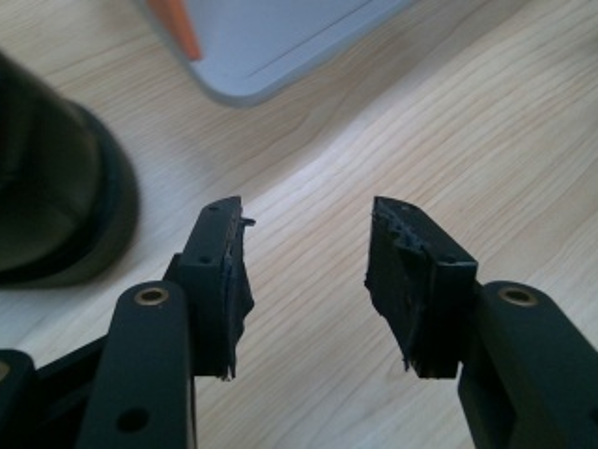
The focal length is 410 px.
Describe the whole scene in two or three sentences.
Two black gripper jaws with ragged inner edges are held open over a light wood-grain surface, with nothing between them. A dark rounded object is partly visible at the left edge. At the top is part of a flat grey item with a rounded corner, with an orange piece on it.
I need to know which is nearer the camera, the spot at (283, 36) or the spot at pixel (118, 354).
the spot at pixel (118, 354)
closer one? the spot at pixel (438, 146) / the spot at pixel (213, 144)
the spot at pixel (213, 144)
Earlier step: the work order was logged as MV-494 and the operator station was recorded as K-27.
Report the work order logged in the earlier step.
Work order MV-494
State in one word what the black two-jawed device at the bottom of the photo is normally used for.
Gripping
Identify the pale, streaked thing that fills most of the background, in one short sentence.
It is a flat surface with a light wood-grain finish.
